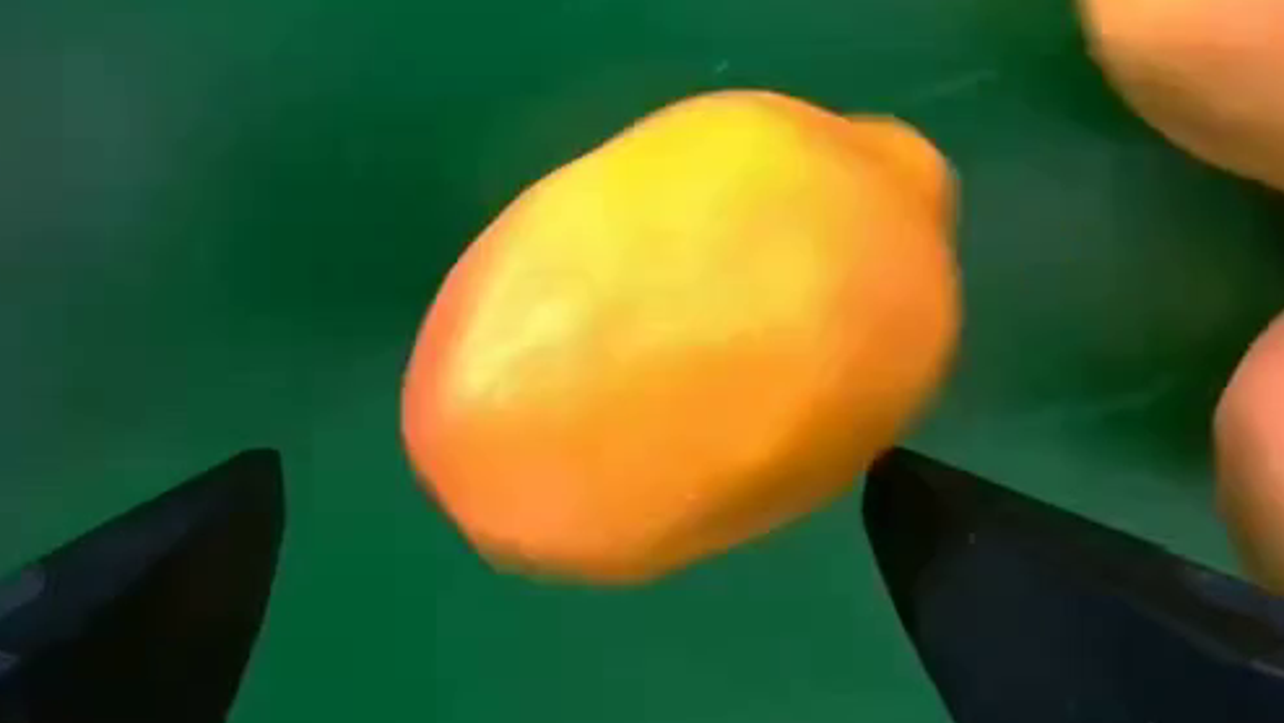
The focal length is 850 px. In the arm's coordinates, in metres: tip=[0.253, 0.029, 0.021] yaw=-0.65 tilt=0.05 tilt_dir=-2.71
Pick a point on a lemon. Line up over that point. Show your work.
Lemon: at (690, 331)
Where the gripper would land: (600, 500)
Error right in the image: about 0.008 m
Error up in the image: about 0.027 m
Image right, in the arm's axes = (cos(yaw), sin(yaw)) = (cos(-0.65), sin(-0.65)) = (0.796, -0.605)
Image up, in the arm's axes = (-sin(yaw), cos(yaw)) = (0.605, 0.796)
Move = error right * image right + error up * image up = 0.008 * (0.796, -0.605) + 0.027 * (0.605, 0.796) = (0.023, 0.017) m
Target = tip + move = (0.253, 0.029) + (0.023, 0.017) = (0.276, 0.046) m
Length of the move = sqrt(0.023^2 + 0.017^2) = 0.029 m
Lined up already (within 0.02 m)? 0.029 >= 0.02, so no
